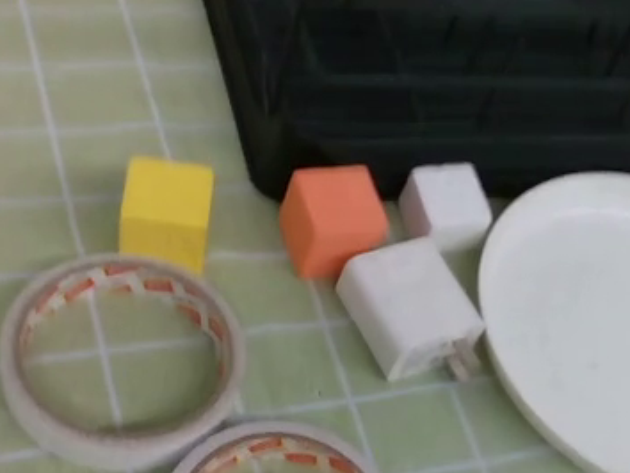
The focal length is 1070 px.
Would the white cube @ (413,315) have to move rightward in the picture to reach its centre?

no

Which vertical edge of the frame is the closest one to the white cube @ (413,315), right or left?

right

